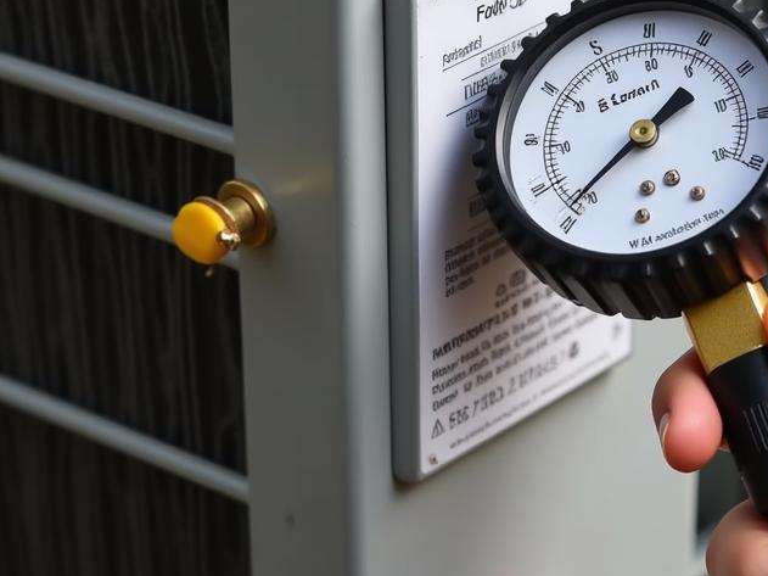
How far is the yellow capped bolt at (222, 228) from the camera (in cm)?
66.6
